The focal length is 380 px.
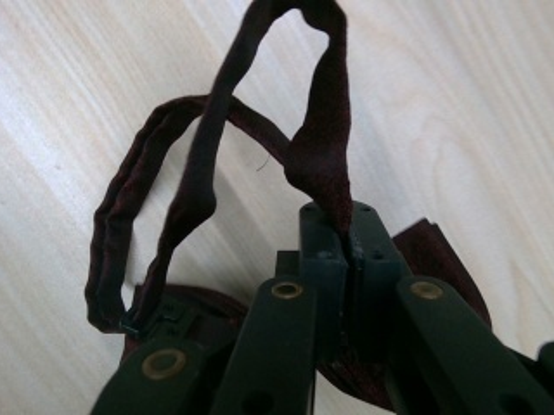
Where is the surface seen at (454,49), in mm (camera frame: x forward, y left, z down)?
(170, -83, -74)

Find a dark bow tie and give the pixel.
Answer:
(194, 199)

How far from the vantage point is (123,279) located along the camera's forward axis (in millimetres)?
143

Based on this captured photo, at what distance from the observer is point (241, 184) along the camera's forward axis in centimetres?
15.7

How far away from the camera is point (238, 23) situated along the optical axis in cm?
15.5

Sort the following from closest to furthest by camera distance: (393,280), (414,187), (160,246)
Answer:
1. (393,280)
2. (160,246)
3. (414,187)

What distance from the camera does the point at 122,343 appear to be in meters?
0.15

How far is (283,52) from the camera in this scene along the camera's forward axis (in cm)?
15.8

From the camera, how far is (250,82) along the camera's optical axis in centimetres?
15.6

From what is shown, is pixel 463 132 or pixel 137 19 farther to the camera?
pixel 463 132

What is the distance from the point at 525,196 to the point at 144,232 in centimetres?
17.8

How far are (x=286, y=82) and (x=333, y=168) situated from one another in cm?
7.6

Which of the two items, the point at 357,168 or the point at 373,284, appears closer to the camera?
the point at 373,284

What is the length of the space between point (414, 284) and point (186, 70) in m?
0.12

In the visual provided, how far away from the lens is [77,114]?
147 mm

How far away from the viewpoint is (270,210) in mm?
159

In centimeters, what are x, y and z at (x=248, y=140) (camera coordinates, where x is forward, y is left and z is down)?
(15.6, 1.2, -2.7)
